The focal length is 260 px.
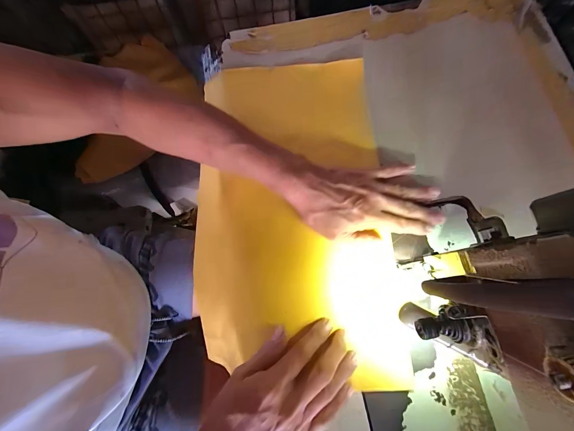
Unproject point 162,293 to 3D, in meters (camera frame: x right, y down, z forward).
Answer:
(-0.209, 0.130, 0.429)

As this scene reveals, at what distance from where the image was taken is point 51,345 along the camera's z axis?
9.50 inches

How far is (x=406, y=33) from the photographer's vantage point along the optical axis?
375mm

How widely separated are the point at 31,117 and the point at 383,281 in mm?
373

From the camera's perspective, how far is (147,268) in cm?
42.6

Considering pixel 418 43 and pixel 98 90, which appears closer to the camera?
pixel 98 90

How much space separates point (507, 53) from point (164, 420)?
0.740 metres

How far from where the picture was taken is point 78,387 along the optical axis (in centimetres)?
26.9

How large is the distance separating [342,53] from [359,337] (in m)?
0.379

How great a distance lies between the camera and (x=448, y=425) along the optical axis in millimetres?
256

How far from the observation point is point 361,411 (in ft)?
0.848

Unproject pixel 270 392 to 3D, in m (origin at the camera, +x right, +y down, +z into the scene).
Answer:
(-0.015, 0.152, 0.221)

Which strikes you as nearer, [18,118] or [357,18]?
[18,118]

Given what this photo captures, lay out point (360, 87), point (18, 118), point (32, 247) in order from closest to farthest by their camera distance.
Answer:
point (18, 118) → point (32, 247) → point (360, 87)

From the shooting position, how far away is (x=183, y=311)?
450 mm

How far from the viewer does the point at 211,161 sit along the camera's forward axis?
0.983ft

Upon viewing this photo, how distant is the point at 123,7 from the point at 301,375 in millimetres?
1054

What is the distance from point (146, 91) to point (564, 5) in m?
1.609

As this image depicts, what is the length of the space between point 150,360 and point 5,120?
0.366 meters

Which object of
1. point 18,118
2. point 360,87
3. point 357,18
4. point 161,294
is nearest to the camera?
point 18,118

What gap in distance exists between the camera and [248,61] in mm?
370

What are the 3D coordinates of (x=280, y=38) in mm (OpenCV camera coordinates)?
(-10, -259, 375)
